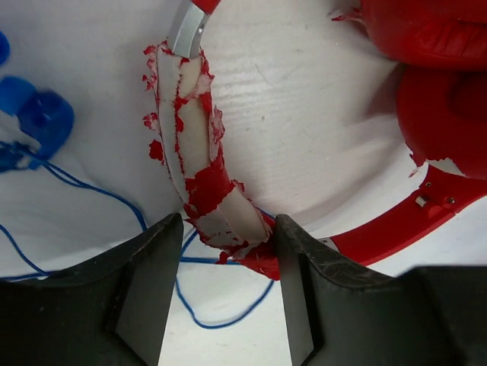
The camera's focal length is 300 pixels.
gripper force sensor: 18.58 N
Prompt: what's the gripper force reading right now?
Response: 18.58 N

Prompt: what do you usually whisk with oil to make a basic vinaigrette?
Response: vinegar

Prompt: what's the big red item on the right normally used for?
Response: It's worn over the ears to listen to music or other audio.

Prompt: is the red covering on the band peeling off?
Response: yes, it's flaking

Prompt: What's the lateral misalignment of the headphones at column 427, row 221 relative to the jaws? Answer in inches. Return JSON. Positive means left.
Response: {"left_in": -4.3}

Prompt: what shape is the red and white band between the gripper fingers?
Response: a curved arc

